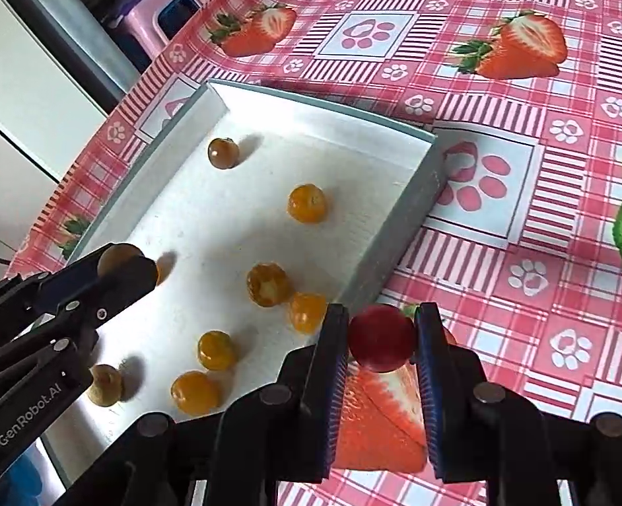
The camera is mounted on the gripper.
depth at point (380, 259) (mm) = 186
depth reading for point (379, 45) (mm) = 290
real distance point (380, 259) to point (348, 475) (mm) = 104
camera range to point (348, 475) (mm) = 170
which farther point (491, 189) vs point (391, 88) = point (391, 88)
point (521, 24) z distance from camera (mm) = 237
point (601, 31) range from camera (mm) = 207
